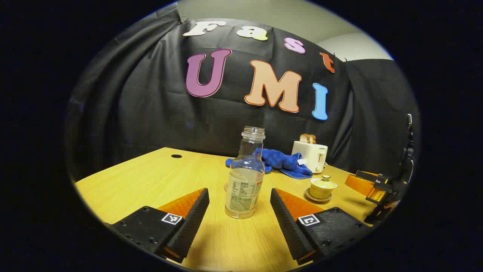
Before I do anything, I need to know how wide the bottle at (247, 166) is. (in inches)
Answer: 2
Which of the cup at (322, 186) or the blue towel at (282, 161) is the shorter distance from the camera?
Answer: cup
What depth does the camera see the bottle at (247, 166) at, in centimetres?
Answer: 17
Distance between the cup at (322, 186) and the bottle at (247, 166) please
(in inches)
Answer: 9
